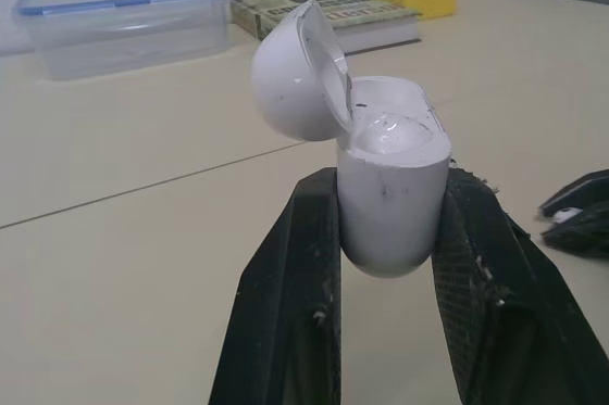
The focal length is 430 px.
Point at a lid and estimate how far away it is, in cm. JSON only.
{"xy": [300, 80], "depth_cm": 6.6}
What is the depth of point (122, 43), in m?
0.428
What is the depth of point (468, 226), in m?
0.068
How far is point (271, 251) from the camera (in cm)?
6.7
